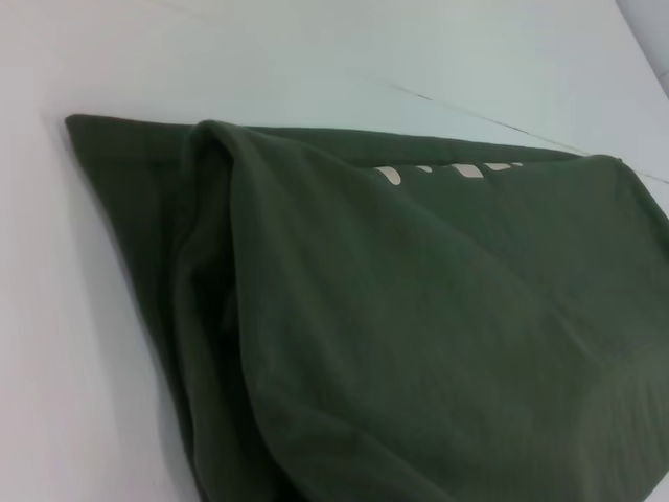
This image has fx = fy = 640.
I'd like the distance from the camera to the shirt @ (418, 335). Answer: roughly 299 mm
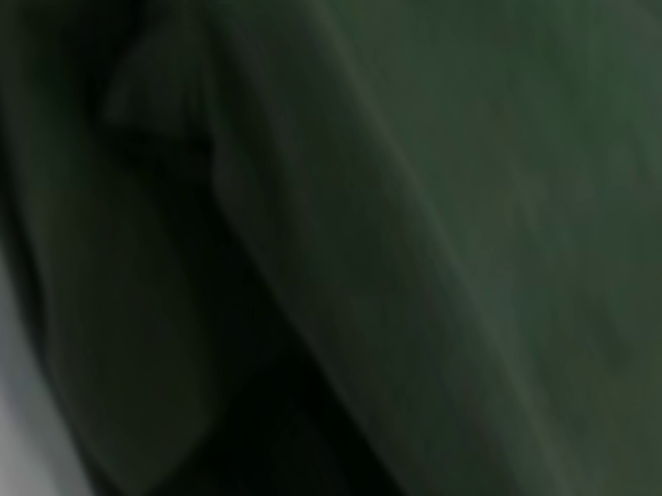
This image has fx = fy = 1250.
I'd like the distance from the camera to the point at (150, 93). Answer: roughly 232 mm
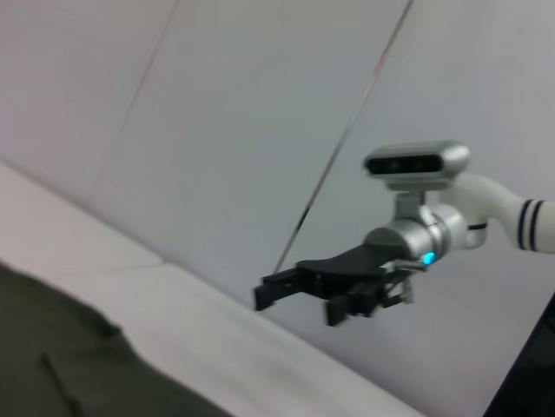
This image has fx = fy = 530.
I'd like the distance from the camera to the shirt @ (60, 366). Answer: roughly 463 mm
